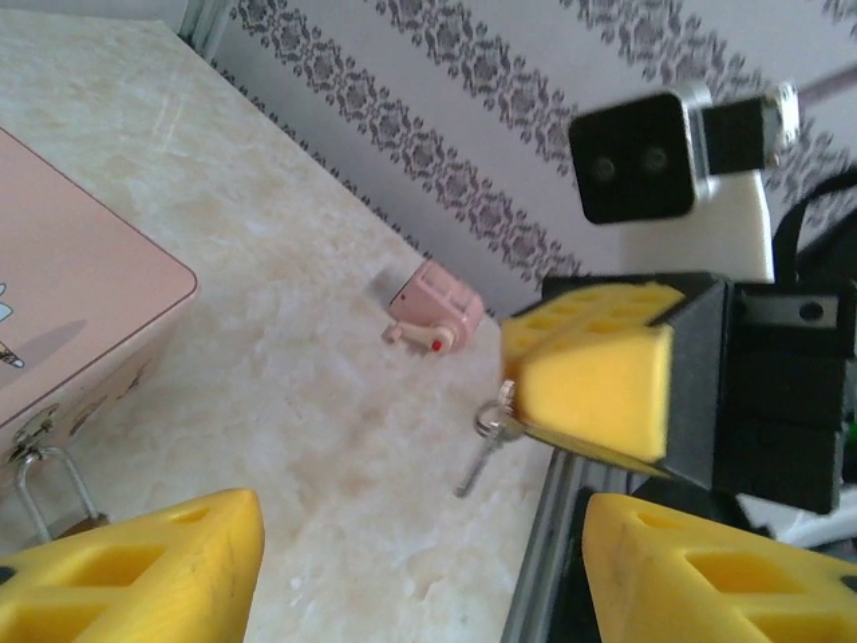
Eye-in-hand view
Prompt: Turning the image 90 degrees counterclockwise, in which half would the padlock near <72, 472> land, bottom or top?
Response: bottom

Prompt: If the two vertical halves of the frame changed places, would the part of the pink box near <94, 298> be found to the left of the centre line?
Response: no

